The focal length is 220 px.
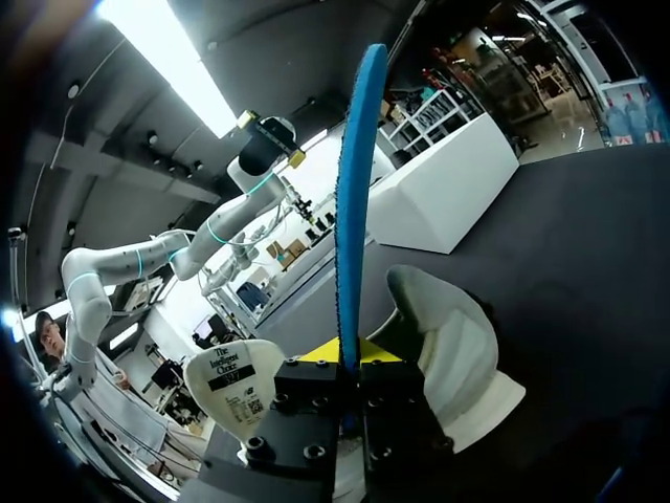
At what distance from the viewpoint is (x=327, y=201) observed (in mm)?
3878

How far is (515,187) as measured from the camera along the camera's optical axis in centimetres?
31.5

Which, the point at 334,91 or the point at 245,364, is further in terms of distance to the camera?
the point at 334,91

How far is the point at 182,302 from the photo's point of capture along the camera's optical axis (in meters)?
4.239

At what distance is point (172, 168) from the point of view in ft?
7.294

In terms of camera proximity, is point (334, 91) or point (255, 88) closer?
point (255, 88)

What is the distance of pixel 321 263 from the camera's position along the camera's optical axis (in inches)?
49.39

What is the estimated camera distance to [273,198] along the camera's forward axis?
1.755 feet

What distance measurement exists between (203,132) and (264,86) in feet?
4.087

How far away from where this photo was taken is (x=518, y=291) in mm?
171

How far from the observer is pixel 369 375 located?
0.251 feet

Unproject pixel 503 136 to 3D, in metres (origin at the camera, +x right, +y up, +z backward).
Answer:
(0.327, 0.261, -0.336)

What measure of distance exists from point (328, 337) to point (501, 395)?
0.343 m

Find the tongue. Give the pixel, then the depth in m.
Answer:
[231,383], 0.109 m

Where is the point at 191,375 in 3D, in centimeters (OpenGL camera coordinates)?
(-9.6, -7.1, -9.2)

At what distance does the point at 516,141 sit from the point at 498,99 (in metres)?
2.076

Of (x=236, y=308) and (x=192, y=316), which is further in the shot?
(x=192, y=316)

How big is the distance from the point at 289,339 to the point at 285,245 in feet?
13.404
